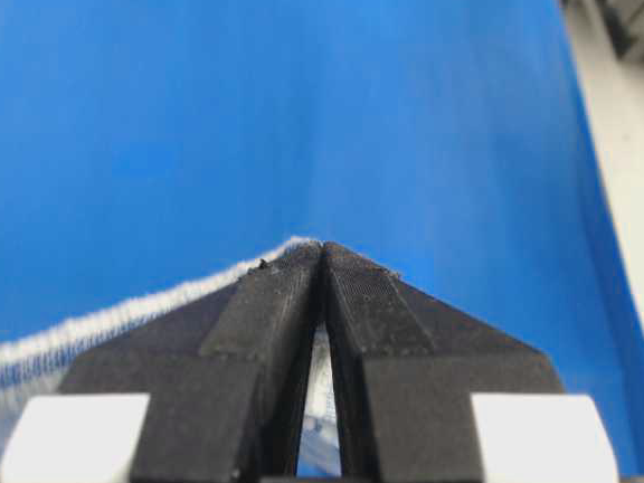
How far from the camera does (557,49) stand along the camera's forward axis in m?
0.452

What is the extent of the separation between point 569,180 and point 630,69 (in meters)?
1.526

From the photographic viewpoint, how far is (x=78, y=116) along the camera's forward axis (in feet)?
1.105

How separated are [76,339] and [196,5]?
0.201 meters

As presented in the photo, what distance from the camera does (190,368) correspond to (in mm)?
89

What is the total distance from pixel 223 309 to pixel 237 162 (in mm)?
244

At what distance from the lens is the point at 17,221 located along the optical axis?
30.4 centimetres

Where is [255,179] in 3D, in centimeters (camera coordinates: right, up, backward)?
(-3.3, 3.0, -34.8)

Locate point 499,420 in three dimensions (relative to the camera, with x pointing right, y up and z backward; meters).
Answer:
(0.019, -0.019, -0.077)

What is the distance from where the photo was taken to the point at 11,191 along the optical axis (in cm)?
31.0

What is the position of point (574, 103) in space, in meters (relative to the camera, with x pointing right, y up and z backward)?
(0.153, 0.084, -0.433)

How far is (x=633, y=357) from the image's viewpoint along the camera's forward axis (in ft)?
1.152

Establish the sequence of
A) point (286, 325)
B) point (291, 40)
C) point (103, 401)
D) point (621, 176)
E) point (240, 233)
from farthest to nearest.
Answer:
point (621, 176) → point (291, 40) → point (240, 233) → point (286, 325) → point (103, 401)

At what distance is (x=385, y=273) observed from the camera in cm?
13.4

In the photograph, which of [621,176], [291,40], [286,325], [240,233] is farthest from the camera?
[621,176]

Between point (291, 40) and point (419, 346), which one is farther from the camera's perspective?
point (291, 40)

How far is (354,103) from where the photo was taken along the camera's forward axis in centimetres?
38.9

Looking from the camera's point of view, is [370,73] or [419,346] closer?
[419,346]

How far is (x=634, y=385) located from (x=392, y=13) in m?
0.249

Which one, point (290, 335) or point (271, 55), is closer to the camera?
point (290, 335)

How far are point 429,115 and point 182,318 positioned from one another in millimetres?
314

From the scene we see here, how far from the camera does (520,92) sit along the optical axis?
426mm

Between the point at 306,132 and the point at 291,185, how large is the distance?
35 mm
